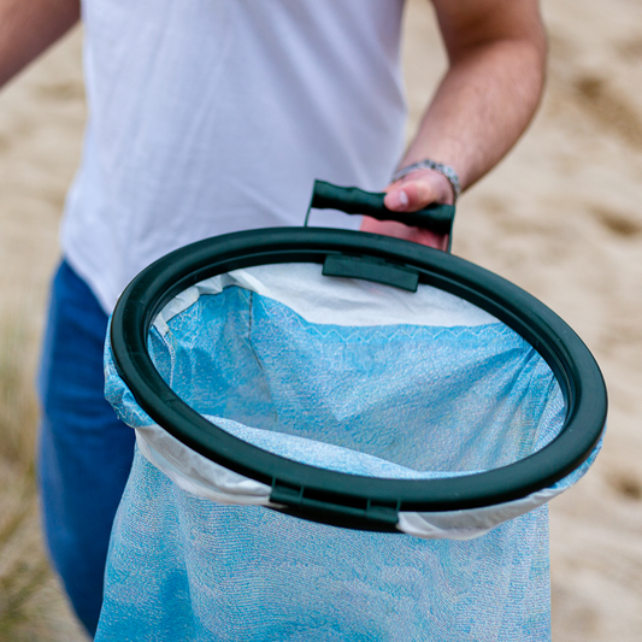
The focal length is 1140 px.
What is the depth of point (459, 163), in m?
1.17
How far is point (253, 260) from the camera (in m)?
1.02
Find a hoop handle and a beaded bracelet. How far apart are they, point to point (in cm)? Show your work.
Hoop handle: at (377, 207), depth ≈ 105.8 cm
Beaded bracelet: at (431, 166), depth ≈ 112.3 cm
Difference across the image ≈ 7.3 cm
Depth difference = 112.3 − 105.8 = 6.5 cm
Total distance = √(difference across the image² + depth difference²) = √(7.3² + 6.5²) = 9.8 cm
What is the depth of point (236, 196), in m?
1.25
